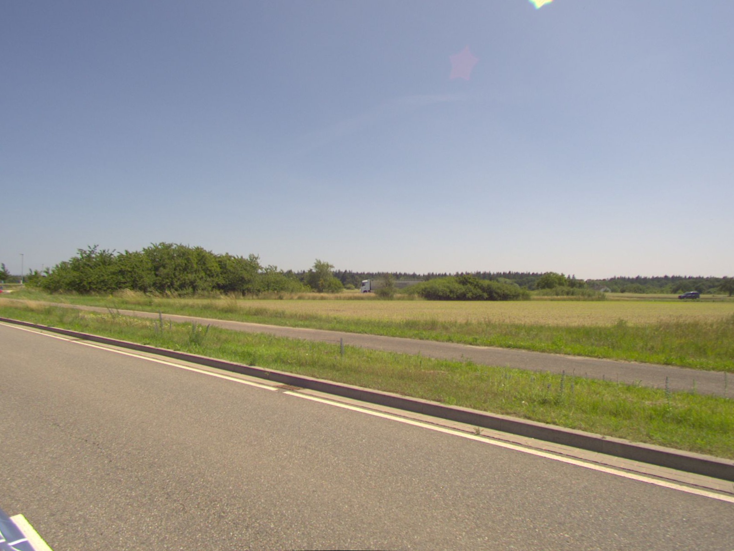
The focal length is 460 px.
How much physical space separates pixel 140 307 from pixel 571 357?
2510 cm

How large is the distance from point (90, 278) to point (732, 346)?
69.6m

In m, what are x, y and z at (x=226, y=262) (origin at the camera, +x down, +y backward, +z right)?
(-2.09, -73.78, -22.97)

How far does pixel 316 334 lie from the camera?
45.9 ft

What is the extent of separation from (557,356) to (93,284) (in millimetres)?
66243

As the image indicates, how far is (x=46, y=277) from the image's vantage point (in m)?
63.3

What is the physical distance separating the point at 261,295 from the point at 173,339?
195 ft

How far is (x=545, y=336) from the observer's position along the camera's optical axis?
12826 mm

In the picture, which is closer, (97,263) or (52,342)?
(52,342)

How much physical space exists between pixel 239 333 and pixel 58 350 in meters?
4.84

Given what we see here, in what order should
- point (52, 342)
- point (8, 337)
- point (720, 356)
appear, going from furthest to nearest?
1. point (8, 337)
2. point (52, 342)
3. point (720, 356)

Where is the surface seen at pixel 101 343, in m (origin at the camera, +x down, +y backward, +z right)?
(1.75, -11.81, -7.06)

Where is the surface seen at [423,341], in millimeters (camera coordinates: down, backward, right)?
(1745, -12475, 1517)

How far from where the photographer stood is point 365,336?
1374cm

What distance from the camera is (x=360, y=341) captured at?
12384 millimetres

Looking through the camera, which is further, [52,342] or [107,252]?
[107,252]

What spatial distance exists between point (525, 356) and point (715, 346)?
4.38 m

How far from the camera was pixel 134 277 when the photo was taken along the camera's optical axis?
6552 cm

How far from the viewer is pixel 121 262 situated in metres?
66.9

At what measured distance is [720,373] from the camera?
8.53 meters

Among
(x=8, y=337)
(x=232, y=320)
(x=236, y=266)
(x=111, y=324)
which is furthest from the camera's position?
(x=236, y=266)

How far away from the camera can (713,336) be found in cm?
1250

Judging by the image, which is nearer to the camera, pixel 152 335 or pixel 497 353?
pixel 497 353
